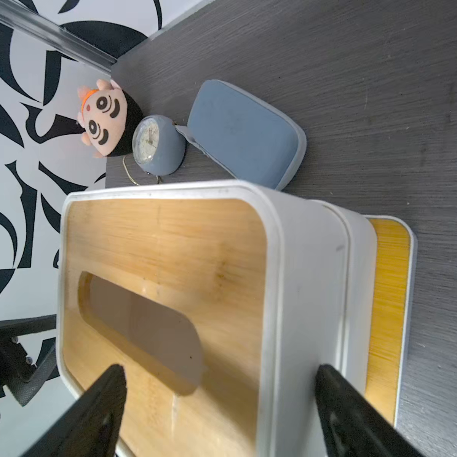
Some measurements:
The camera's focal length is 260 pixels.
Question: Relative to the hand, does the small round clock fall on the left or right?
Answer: Left.

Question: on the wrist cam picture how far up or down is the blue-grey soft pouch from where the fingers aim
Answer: Up 0.049 metres.

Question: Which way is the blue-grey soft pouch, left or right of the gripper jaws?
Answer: Right.

